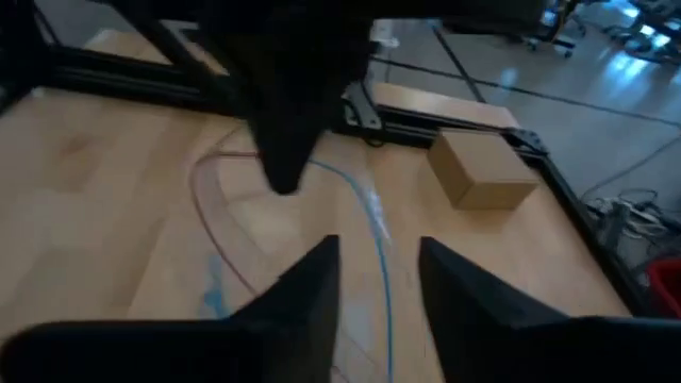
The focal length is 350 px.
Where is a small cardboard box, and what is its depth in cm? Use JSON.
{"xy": [487, 180], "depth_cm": 42.6}
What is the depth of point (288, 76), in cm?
13.6
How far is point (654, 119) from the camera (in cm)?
319.9
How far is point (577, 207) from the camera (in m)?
0.492
